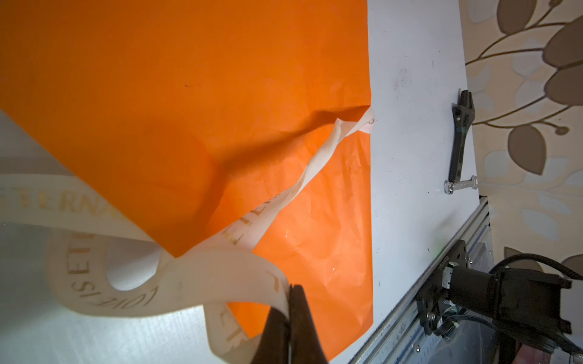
depth check: the surface at (381, 34) beyond the surface at (523, 150)? Answer: nope
depth from camera for the surface at (392, 316)
I need it in millimeters. Reply in plain English. Answer: Maybe 285 millimetres.
What's the length of the vector from the surface at (190, 315) to the surface at (523, 150) (millimeters)? Reply in plain English. Answer: About 709 millimetres apart.
Depth of the surface at (444, 328) from the viewer (millimeters)? Reply in plain English. Answer: The camera is 361 millimetres from the surface at (444, 328).
Need depth of the surface at (308, 135) from the camera. I need it in millimeters. Reply in plain English. Answer: Estimated at 193 millimetres.
By what amount is the surface at (190, 315) deeper than the surface at (119, 38) (millimeters)? Reply in plain English. Answer: Looks like 24 millimetres.
Let me check the distance from the surface at (392, 316) to the surface at (119, 38). I need it in millimeters. Reply in plain English. Answer: Approximately 391 millimetres.
I'm wondering how far the surface at (308, 135) is from the surface at (381, 34). I need it in millimeters. Reply in plain English. Answer: I get 201 millimetres.
